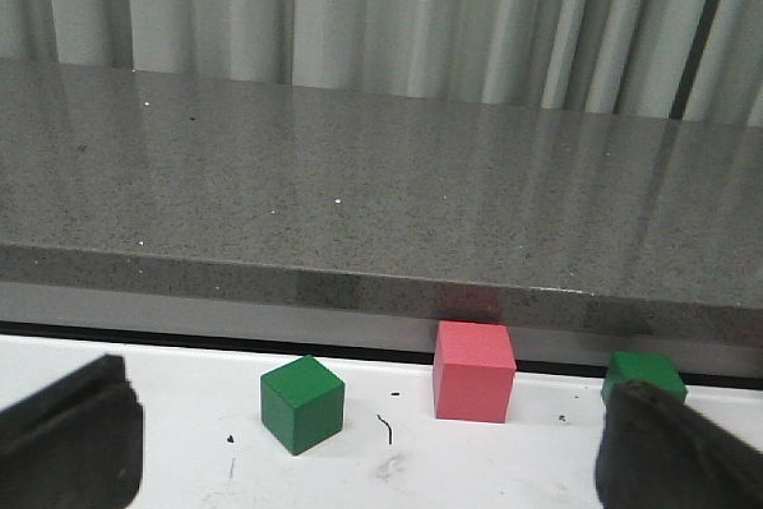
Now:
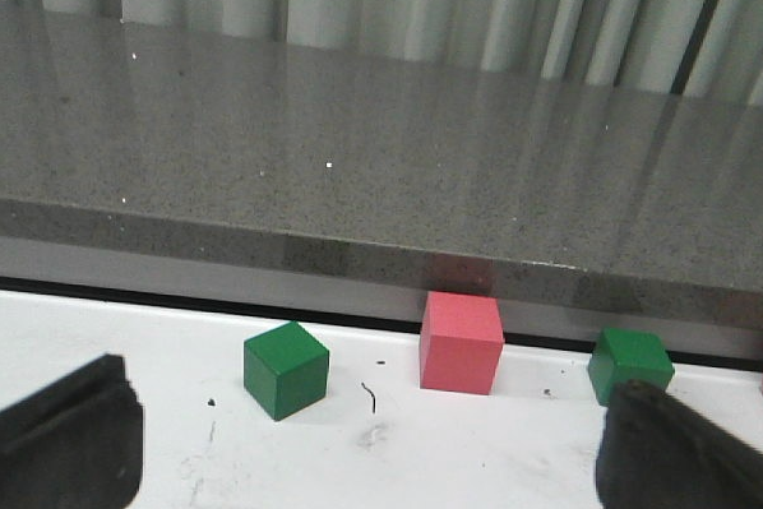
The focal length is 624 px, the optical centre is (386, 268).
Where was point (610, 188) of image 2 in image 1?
[614, 213]
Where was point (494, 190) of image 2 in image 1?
[500, 220]
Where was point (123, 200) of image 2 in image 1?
[140, 244]
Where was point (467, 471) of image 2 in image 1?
[485, 499]
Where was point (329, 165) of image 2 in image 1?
[338, 201]
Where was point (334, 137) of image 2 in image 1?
[342, 174]
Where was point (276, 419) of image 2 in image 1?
[294, 453]
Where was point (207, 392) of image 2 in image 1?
[226, 429]
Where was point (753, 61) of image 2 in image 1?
[750, 83]
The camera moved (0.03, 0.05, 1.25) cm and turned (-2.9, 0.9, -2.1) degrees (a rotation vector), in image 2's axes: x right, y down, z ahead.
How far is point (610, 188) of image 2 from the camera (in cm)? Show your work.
Same point in image 1: (614, 213)
Lens distortion: small
With the camera's turn undone = (614, 213) rotated by (2.9, -0.9, 2.1) degrees = (607, 190)
Parallax in x = 607 − 610 = -3 px, too small to triangulate
Estimated depth ≈ 70.2 cm
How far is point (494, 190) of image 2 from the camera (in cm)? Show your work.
Same point in image 1: (500, 220)
Lens distortion: small
With the camera's turn undone = (500, 220) rotated by (2.9, -0.9, 2.1) degrees = (493, 192)
Parallax in y = 192 − 190 = 2 px, too small to triangulate
Estimated depth ≈ 65.4 cm
